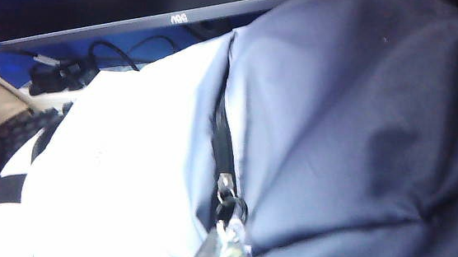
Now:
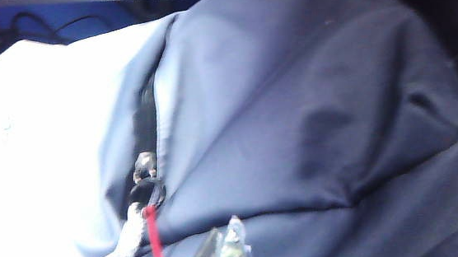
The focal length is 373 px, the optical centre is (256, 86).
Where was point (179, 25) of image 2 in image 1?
[239, 43]
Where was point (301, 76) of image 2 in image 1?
[363, 95]
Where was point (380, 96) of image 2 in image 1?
[445, 114]
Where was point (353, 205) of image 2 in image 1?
[426, 220]
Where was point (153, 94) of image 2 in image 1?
[225, 115]
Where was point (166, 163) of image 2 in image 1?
[244, 183]
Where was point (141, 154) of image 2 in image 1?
[221, 175]
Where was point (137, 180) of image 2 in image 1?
[222, 200]
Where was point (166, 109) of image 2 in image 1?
[238, 131]
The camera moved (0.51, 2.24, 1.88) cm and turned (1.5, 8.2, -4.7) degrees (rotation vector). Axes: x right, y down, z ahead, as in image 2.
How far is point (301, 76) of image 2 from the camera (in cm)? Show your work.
Match in image 1: (363, 95)
Lens distortion: small
Without the rotation = (363, 95) rotated by (-1.5, -8.2, 4.7) degrees = (306, 111)
Disparity in y = 111 - 76 = 35 px
Pixels from centre = 111 - 86 = 25 px
Depth = (focal length × move down - pixels from centre × move ahead) / disparity = (373 × 2.24 - 25 × 1.88) / 35 = (835.52 - 47) / 35 = 788.52 / 35 = 22.5 cm
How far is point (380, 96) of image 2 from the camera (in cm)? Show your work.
Match in image 1: (445, 114)
Lens distortion: small
Without the rotation = (445, 114) rotated by (-1.5, -8.2, 4.7) degrees = (379, 134)
Disparity in y = 134 - 96 = 38 px
Pixels from centre = 134 - 86 = 48 px
Depth = (focal length × move down - pixels from centre × move ahead) / disparity = (373 × 2.24 - 48 × 1.88) / 38 = (835.52 - 90.24) / 38 = 745.28 / 38 = 19.6 cm
